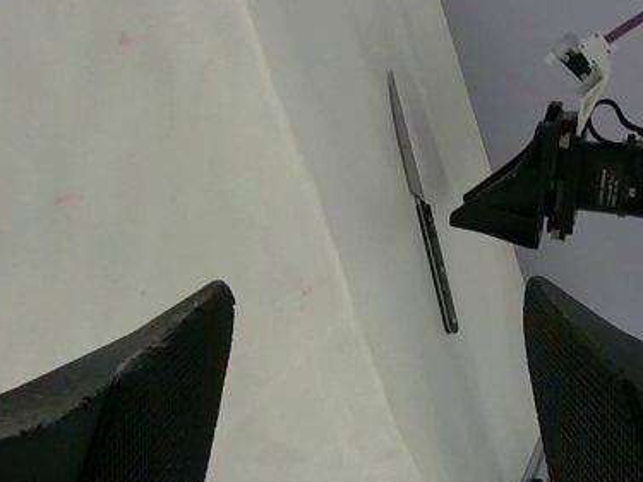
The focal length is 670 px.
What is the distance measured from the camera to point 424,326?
0.553 meters

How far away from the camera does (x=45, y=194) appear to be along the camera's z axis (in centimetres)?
29.9

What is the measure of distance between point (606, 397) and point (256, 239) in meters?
0.323

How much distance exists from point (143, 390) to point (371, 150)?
0.447 m

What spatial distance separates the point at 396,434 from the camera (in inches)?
19.35

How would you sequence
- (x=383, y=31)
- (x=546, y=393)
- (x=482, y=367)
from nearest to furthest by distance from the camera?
(x=546, y=393), (x=383, y=31), (x=482, y=367)

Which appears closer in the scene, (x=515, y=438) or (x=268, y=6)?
(x=268, y=6)

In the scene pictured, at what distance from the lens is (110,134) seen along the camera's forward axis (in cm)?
33.1

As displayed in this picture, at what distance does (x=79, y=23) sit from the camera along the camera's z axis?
326mm

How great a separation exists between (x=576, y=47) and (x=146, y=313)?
35.6 centimetres

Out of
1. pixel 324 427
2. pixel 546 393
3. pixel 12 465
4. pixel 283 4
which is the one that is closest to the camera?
pixel 12 465

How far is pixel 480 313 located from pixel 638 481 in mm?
584

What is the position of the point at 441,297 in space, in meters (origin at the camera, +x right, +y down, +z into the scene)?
(0.106, 0.049, 0.586)

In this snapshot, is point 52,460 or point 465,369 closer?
point 52,460

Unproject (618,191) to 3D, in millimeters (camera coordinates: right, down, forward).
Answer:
(221, -37, 482)

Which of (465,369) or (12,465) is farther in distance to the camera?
(465,369)

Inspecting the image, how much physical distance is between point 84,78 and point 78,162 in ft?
0.138

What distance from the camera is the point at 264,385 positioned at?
1.280ft

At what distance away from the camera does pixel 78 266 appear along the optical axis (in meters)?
0.306

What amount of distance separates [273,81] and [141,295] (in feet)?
0.582

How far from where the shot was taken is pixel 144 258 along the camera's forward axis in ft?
1.102

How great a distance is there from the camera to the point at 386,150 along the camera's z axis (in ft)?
1.809

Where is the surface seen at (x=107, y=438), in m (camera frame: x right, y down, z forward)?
(-0.026, 0.024, 0.086)
